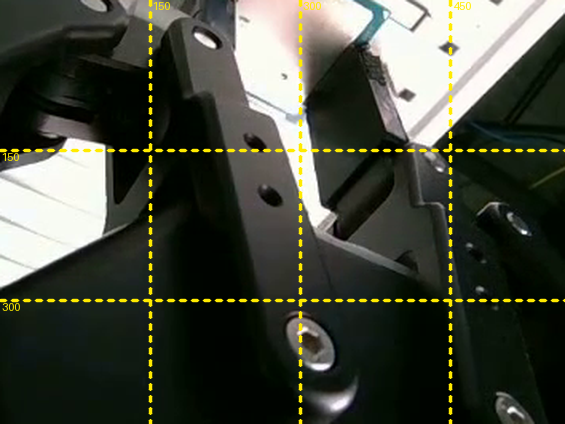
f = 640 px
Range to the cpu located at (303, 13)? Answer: The camera sees the cpu located at (303, 13) at a depth of 0.148 meters.
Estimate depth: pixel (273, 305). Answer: The depth at pixel (273, 305) is 0.070 meters.
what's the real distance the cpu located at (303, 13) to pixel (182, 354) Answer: The direct distance between the cpu located at (303, 13) and pixel (182, 354) works out to 0.102 meters.
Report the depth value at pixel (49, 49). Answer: Pixel (49, 49) is at a depth of 0.093 meters.
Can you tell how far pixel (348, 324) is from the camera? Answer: The distance between the lens and pixel (348, 324) is 0.085 meters.
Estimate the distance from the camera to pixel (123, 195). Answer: The distance from the camera to pixel (123, 195) is 0.111 meters.
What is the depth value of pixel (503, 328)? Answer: Measured from the camera, pixel (503, 328) is 0.092 meters away.
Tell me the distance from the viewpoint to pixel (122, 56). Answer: From where the picture was taken, pixel (122, 56) is about 0.107 meters away.
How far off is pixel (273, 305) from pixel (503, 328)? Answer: As the crow flies, pixel (503, 328) to pixel (273, 305) is 0.039 meters.
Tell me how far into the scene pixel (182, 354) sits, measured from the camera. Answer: Seen from the camera, pixel (182, 354) lies at a depth of 0.069 meters.
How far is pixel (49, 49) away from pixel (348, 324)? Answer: Measured in 3D, the distance from pixel (49, 49) to pixel (348, 324) is 0.060 meters.
